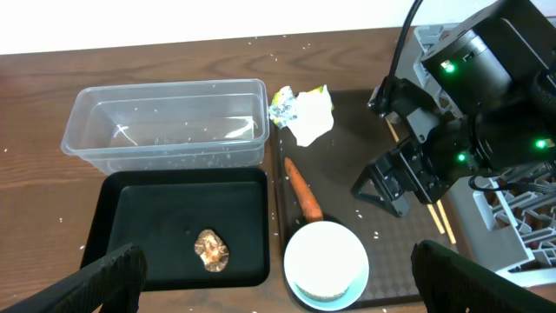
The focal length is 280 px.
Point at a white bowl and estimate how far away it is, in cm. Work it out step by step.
Location: (323, 240)
Edges: (284, 266), (368, 266)
Size in pixels = 368 - 284 = 84 px
Physical size ≈ 12.0 cm
Depth = focal length × physical size / size in pixels = 280 × 12.0 / 84 = 40.0 cm
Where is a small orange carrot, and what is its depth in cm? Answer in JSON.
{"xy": [311, 209], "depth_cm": 45.6}
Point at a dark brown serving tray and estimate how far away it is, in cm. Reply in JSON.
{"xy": [331, 162], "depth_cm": 52.6}
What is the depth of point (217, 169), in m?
0.482
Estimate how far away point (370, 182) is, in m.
0.343
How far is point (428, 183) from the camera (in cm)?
28.1
